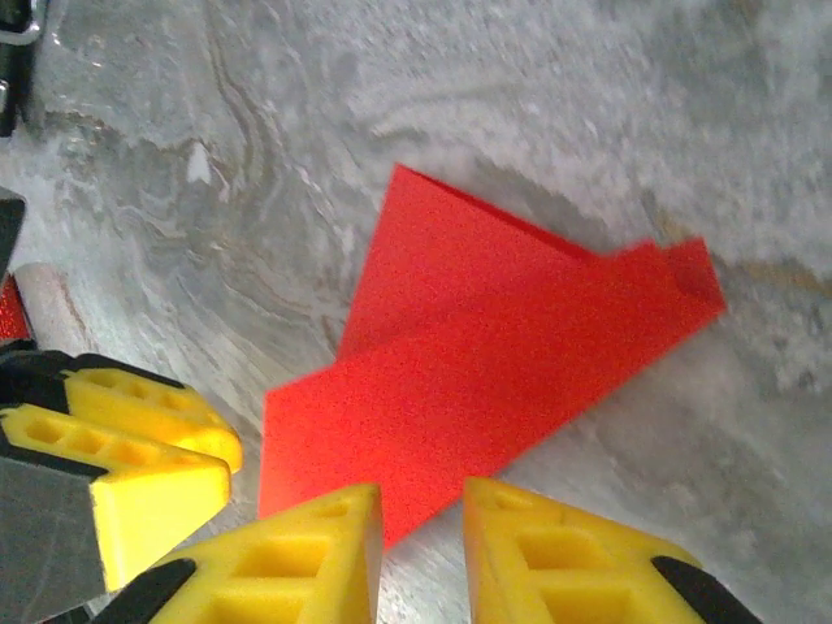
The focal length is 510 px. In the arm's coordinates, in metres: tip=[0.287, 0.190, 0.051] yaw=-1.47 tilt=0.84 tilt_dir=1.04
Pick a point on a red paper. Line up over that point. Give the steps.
Red paper: at (489, 330)
Spot straight below the gripper: (509, 468)
Error right in the image ≈ -0.005 m
Error up in the image ≈ 0.032 m
Image right, in the arm's axes = (cos(yaw), sin(yaw)) = (cos(-1.47), sin(-1.47)) = (0.101, -0.995)
Image up, in the arm's axes = (-sin(yaw), cos(yaw)) = (0.995, 0.101)
Move = error right × image right + error up × image up = -0.005 × (0.101, -0.995) + 0.032 × (0.995, 0.101) = (0.031, 0.008) m
New position = tip + move = (0.287, 0.190) + (0.031, 0.008) = (0.318, 0.198) m
Distance to move = √(0.031² + 0.008²) = 0.032 m
Lined up to begin with (within 0.02 m)? 0.032 ≥ 0.02, so no
